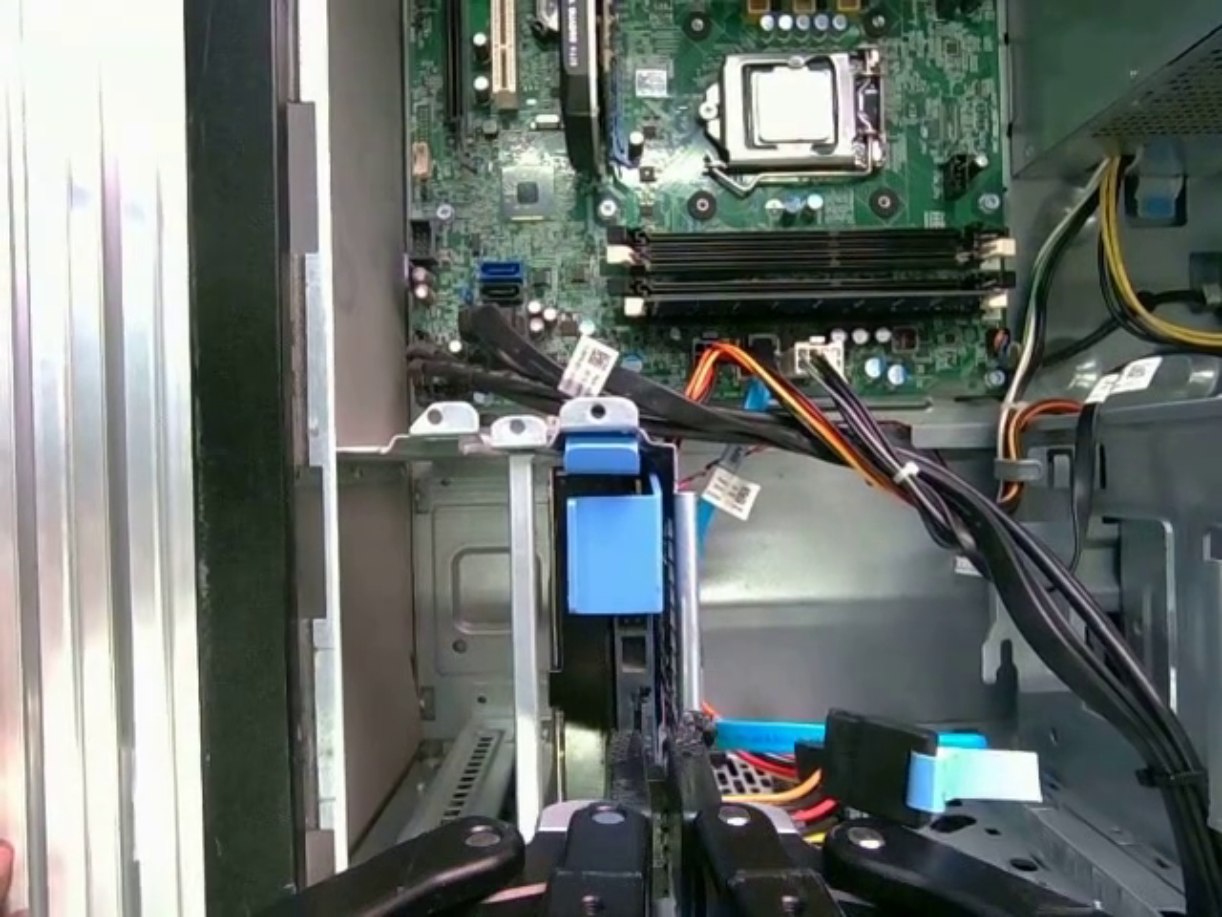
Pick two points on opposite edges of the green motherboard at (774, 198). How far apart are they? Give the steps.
True size ≈ 24.3 cm
Edges: (411, 198), (1003, 198)
Size in pixels = 1003 - 411 = 592 px
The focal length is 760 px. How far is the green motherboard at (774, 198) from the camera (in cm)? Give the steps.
Distance from the camera = focal length × true size / size in pixels = 760 × 24.3 / 592 = 31.2 cm
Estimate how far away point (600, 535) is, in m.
0.168
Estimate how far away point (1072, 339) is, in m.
0.317
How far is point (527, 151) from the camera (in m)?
0.308
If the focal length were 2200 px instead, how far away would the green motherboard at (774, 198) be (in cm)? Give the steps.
Distance from the camera = focal length × true size / size in pixels = 2200 × 24.3 / 592 = 90.3 cm
